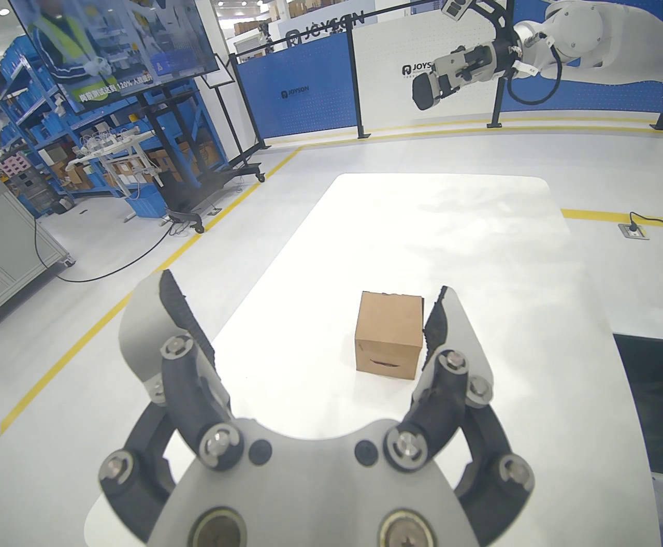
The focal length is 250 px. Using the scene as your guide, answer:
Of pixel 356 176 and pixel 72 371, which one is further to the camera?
pixel 72 371

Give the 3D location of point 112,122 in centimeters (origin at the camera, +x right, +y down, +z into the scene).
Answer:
(-231.1, -176.1, 261.7)

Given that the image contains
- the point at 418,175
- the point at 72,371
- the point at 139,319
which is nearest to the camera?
the point at 139,319

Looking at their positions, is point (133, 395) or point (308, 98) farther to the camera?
point (308, 98)

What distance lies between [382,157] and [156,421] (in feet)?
9.132

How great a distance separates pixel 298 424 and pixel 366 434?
0.300 metres

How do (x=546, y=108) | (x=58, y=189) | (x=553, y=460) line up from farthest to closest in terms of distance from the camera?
1. (x=58, y=189)
2. (x=546, y=108)
3. (x=553, y=460)

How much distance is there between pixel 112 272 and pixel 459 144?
335.1cm

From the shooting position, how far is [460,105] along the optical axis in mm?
2450

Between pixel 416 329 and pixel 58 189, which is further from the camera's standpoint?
pixel 58 189

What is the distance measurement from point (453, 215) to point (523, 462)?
2.031ft

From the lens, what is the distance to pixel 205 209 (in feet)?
8.184

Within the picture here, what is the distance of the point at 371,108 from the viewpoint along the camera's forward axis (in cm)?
279.5

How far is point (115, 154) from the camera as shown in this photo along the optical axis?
8.106 feet

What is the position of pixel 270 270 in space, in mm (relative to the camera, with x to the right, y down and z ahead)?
(-105, -18, 557)

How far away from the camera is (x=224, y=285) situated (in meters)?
1.567

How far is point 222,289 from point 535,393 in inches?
59.84

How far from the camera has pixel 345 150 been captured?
283.4 cm

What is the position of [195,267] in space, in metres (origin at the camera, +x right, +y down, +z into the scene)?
(-0.887, -0.083, 1.791)

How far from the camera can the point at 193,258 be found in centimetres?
187.6

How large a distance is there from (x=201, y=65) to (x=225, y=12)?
9.077 ft

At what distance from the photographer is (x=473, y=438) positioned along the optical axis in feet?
0.236

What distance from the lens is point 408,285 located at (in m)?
0.455
